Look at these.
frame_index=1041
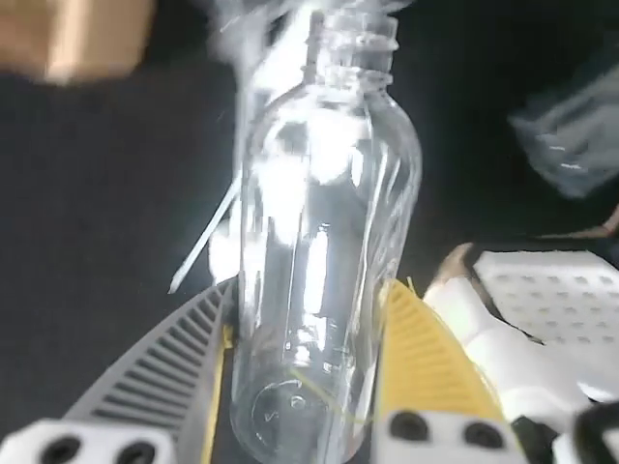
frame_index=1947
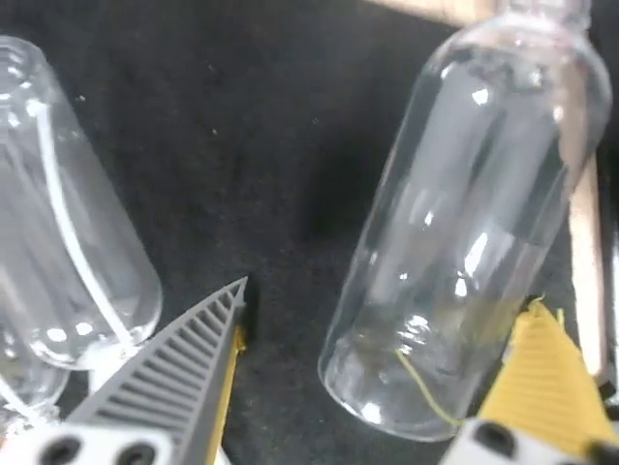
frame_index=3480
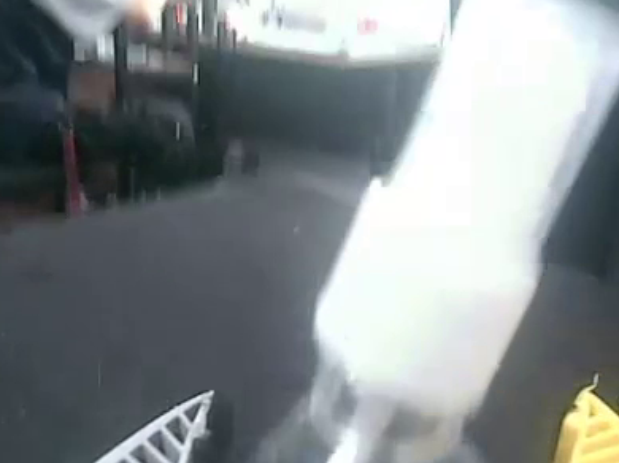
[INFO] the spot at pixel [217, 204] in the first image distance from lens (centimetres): 22.5
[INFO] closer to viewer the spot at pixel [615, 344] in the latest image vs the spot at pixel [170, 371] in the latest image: spot at pixel [170, 371] in the latest image
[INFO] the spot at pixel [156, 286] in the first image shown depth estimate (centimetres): 24.6
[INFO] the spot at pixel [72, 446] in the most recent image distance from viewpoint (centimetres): 25.0
